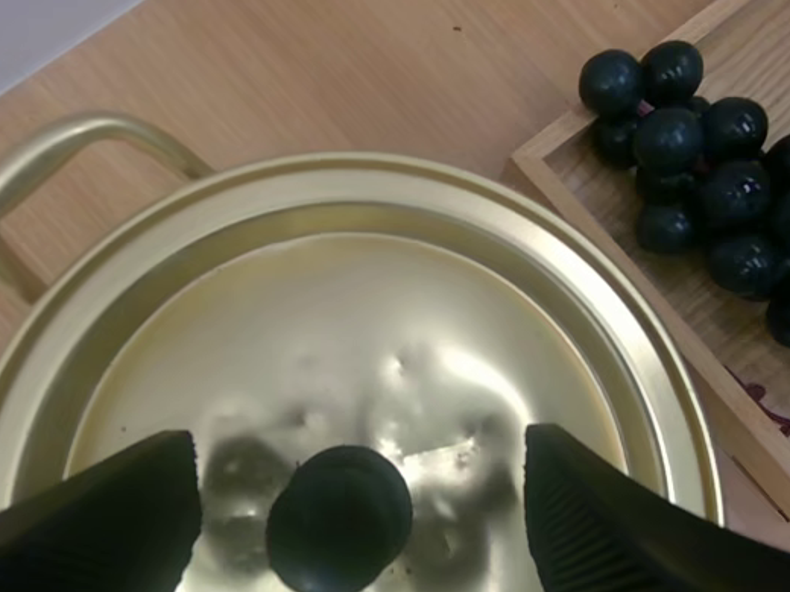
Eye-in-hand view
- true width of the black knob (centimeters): 3.2
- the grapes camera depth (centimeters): 17.5
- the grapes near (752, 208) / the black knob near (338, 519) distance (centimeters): 14.9
